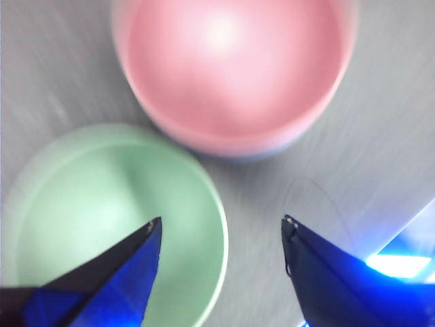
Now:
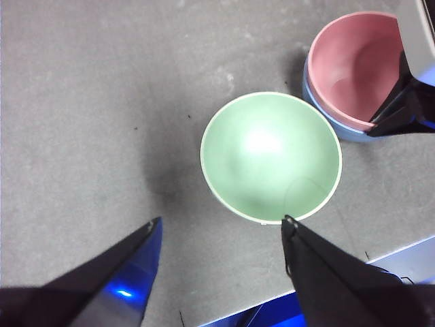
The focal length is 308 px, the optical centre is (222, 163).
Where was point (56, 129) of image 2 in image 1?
out of view
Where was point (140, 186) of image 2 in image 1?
out of view
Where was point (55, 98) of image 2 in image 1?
out of view
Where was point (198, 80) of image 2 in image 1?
[26, 133]
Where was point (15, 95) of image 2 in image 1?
out of view
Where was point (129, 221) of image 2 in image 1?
out of view
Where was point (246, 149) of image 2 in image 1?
[114, 215]
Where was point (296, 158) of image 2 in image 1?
[181, 209]
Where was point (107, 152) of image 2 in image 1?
out of view
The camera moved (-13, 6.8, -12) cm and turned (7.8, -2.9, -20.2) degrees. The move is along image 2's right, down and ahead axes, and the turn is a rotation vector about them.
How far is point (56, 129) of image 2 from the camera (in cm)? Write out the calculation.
Match in image 1: out of view, so can't triangulate
Depth ≈ 41.9 cm
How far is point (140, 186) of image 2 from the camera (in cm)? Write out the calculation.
Match in image 1: out of view, so can't triangulate
Depth ≈ 39.4 cm
